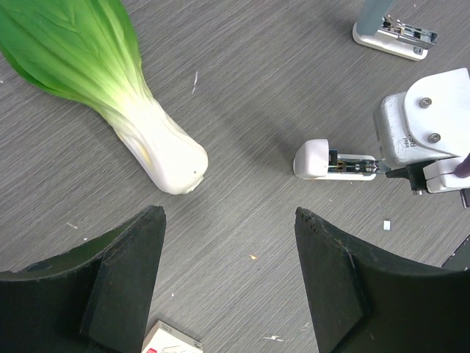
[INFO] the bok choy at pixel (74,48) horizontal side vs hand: Left.
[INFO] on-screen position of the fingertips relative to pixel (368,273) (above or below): Above.
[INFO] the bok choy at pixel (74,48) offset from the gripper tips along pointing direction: 13.3 cm.
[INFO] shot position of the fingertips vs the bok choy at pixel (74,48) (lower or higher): Lower.
